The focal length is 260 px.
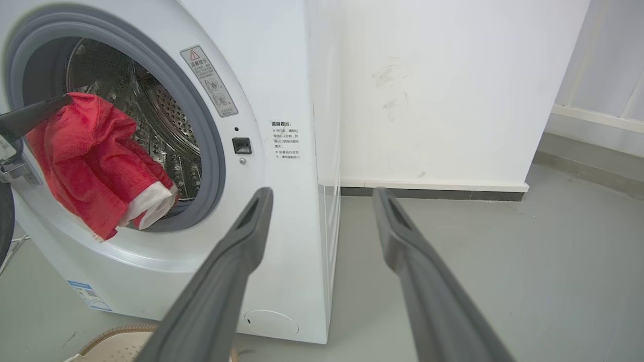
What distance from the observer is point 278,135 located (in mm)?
291

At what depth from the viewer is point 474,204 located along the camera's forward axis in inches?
37.79

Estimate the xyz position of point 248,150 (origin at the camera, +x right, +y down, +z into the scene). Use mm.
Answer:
(-96, -41, 328)

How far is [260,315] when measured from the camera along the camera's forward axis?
508mm

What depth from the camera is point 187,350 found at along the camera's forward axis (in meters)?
0.051

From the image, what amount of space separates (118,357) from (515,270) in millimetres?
969

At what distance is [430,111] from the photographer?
837mm

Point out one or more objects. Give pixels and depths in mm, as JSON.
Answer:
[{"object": "grey warning label", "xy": [209, 82], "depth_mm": 288}, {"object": "red garment", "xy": [86, 157], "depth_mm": 292}, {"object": "basket", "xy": [113, 349], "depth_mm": 453}]

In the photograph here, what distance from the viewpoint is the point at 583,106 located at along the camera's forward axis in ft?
3.685

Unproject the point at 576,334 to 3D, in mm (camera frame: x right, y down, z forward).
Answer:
(576, 350, 545)

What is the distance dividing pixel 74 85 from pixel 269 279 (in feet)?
1.616

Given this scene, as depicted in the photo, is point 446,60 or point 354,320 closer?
point 354,320

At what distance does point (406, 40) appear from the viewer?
74.3 cm

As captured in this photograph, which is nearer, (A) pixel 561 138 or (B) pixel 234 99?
(B) pixel 234 99

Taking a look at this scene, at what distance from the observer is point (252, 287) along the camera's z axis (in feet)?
1.501

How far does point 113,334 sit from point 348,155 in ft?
2.647

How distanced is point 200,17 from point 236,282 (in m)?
0.265
